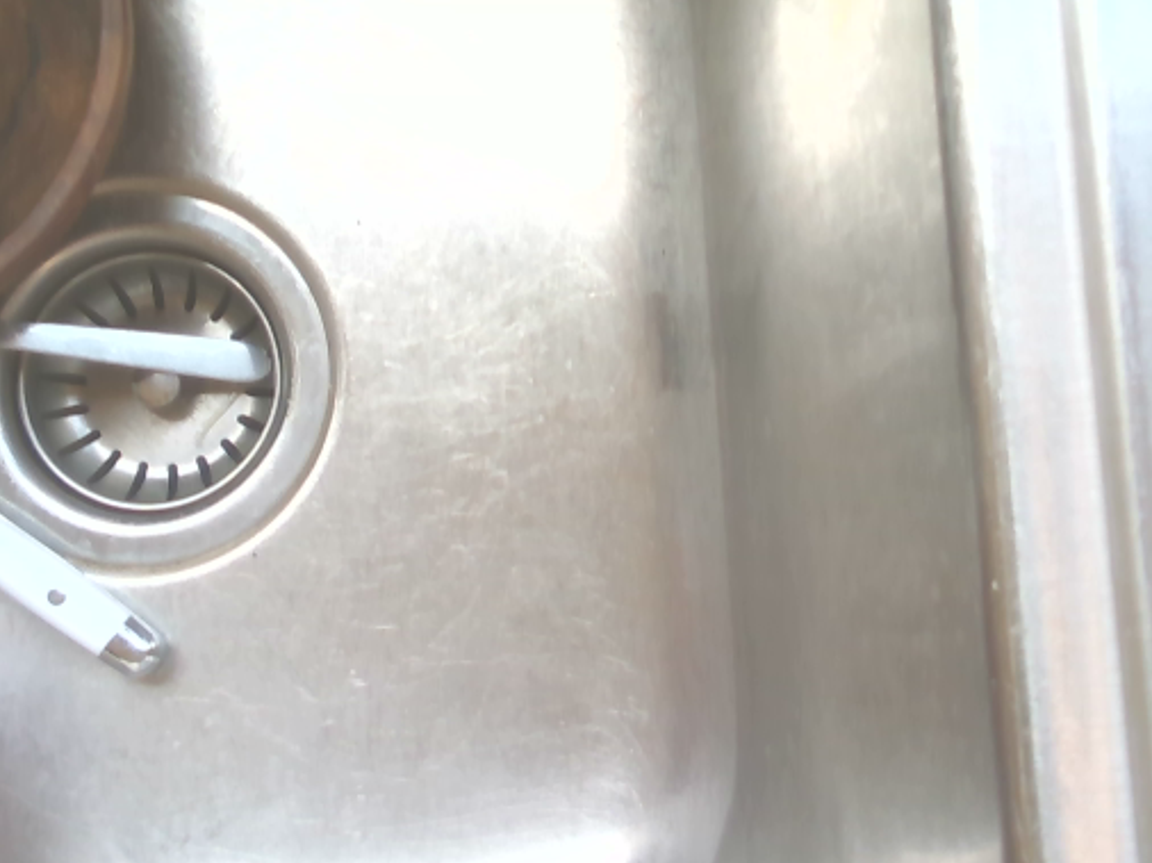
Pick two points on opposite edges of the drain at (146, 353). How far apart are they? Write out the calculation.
Actual span ≈ 7.2 cm
Opposite edges: (135, 256), (165, 509)
Span in the image = √((165 − 135)² + (509 − 256)²) = 255 px
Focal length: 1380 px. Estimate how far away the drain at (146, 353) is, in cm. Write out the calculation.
Distance = focal length × actual span ÷ span in the image = 1380 × 7.2 ÷ 255 = 39.0 cm
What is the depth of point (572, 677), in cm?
38.6
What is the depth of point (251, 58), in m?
0.39
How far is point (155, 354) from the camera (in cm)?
38.6
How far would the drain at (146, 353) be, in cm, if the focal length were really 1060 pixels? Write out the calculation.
Distance = focal length × actual span ÷ span in the image = 1060 × 7.2 ÷ 255 = 29.9 cm
